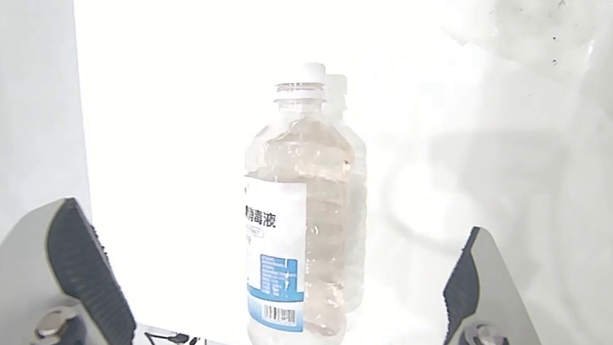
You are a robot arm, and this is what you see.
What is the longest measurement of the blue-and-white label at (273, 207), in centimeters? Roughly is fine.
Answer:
9
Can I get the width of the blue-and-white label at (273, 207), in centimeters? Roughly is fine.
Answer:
3
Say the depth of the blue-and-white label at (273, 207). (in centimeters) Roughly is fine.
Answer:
21
